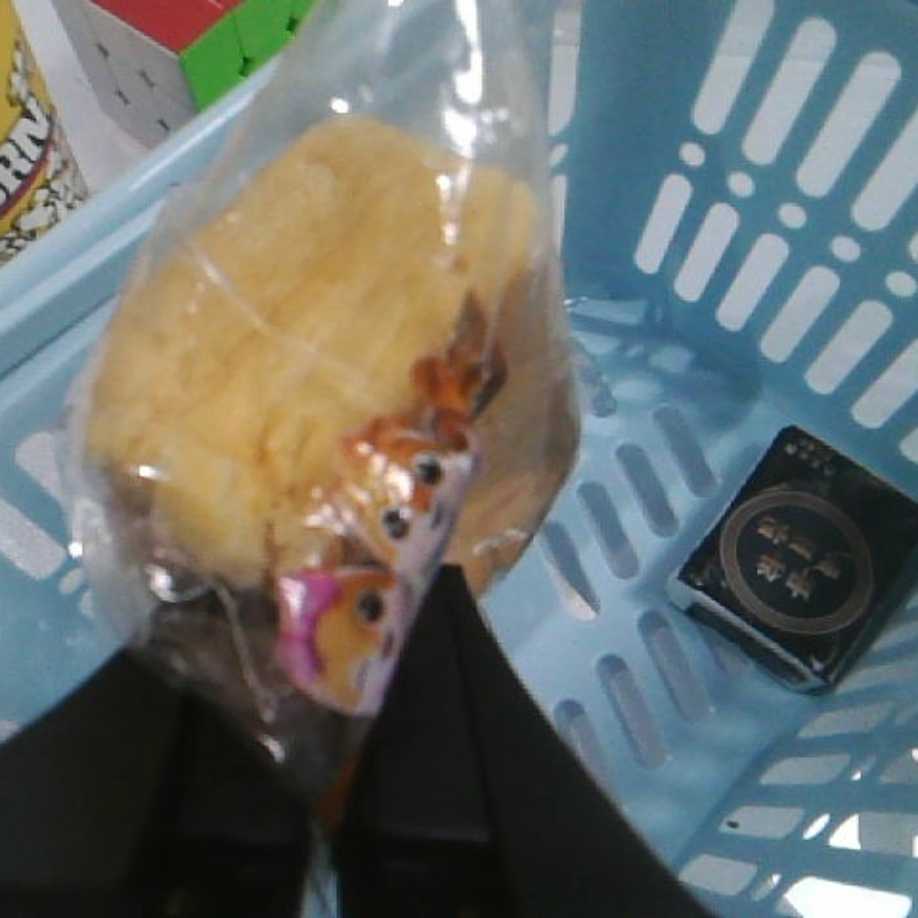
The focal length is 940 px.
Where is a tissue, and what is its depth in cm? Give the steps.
Pixel: (804, 555)
Edge pixels: (745, 649), (872, 474)
Size in pixels = √((872 - 745)² + (649 - 474)²) = 216 px
Physical size ≈ 7.4 cm
Distance = focal length · physical size / size in pixels = 940 · 7.4 / 216 = 32.2 cm
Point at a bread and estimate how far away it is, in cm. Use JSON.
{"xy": [310, 402], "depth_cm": 9.2}
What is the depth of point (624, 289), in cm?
38.2
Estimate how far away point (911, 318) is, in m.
0.288
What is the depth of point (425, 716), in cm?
8.4
